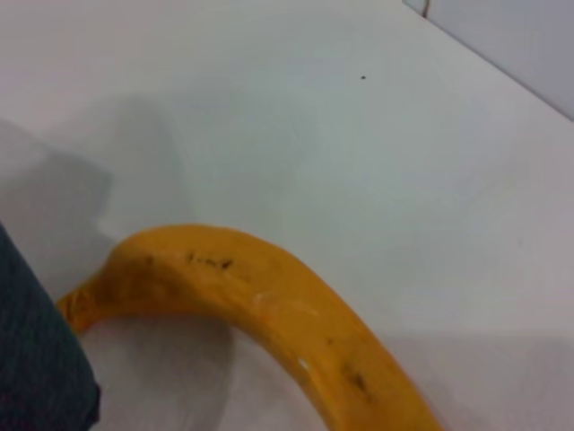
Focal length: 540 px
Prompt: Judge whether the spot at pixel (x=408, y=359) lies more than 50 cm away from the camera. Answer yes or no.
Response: no

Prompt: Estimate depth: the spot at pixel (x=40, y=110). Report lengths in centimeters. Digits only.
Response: 28.2

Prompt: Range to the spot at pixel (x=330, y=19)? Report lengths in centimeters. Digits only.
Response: 34.0

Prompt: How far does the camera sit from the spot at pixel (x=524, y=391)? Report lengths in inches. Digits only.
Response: 8.6

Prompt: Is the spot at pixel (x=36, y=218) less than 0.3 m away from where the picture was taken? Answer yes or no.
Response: yes

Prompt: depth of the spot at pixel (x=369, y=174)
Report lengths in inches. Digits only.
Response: 10.8

